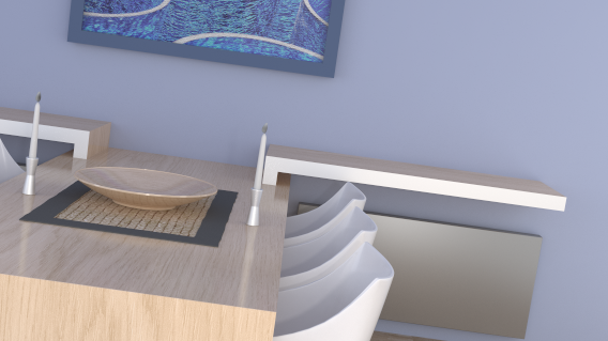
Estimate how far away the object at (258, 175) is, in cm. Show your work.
Edge pixels: (264, 124), (252, 226)
Real size ≈ 34.1 cm
Apparent size = √((264 - 252)² + (226 - 124)²) = 103 px
Focal length ≈ 950 px
Depth = focal length · real size / apparent size = 950 · 34.1 / 103 = 314.5 cm
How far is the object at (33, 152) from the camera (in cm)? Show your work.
Edge pixels: (37, 94), (30, 195)
Real size ≈ 33.9 cm
Apparent size = √((37 - 30)² + (195 - 94)²) = 101 px
Depth = focal length · real size / apparent size = 950 · 33.9 / 101 = 318.9 cm
